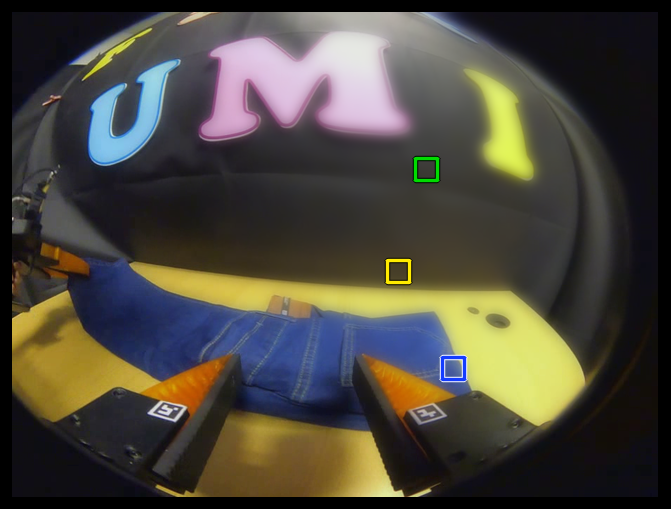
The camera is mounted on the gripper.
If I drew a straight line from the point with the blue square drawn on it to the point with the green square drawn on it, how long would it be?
333mm
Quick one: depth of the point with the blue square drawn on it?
200mm
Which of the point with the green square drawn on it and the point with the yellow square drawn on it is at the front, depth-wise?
the point with the green square drawn on it
